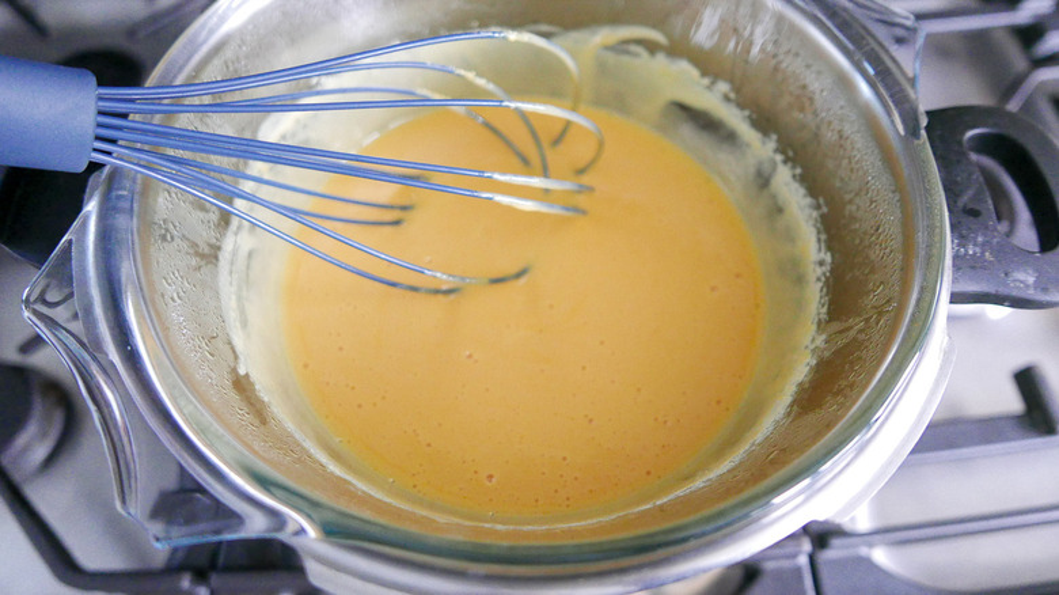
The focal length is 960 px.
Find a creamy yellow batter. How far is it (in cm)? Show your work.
Position in the image: (558, 337)
Edge pixels: (240, 374), (815, 231)
Size in pixels = √((815 - 240)² + (374 - 231)²) = 593 px
True size ≈ 16.5 cm
Depth = focal length × true size / size in pixels = 960 × 16.5 / 593 = 26.7 cm
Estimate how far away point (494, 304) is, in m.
0.270
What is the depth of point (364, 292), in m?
0.273
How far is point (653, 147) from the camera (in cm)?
29.9
